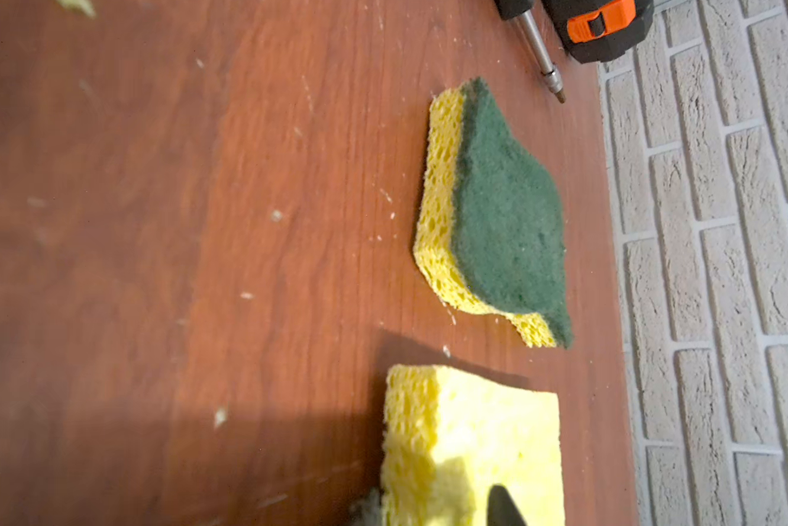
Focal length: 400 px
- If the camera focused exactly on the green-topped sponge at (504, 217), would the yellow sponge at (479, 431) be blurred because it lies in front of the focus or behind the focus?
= in front of the focus
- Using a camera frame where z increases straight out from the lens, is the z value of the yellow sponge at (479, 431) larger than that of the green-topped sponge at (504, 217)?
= no
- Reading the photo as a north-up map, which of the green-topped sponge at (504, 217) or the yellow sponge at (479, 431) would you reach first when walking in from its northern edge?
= the green-topped sponge
